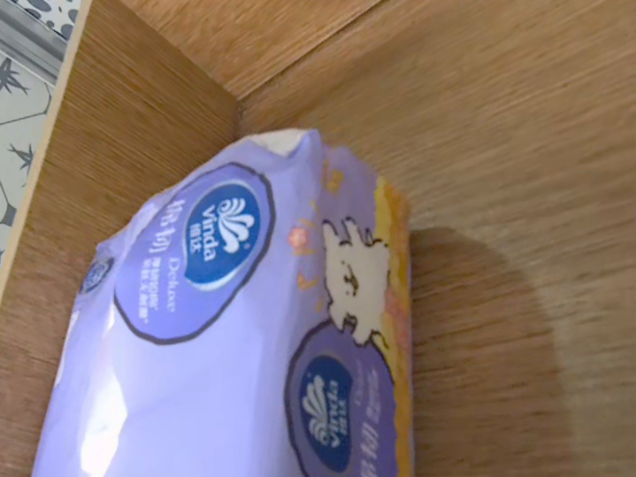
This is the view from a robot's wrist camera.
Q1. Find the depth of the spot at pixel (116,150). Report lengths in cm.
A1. The spot at pixel (116,150) sits about 22.0cm away.

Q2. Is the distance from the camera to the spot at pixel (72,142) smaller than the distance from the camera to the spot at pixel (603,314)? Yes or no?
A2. No.

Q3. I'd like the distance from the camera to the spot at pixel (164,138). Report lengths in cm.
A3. About 24.1cm.

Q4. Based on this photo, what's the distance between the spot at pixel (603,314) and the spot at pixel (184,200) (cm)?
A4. Straight line: 9.8cm.

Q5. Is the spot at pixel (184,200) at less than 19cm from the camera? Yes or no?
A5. Yes.

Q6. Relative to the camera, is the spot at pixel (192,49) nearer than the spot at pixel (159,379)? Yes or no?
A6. No.

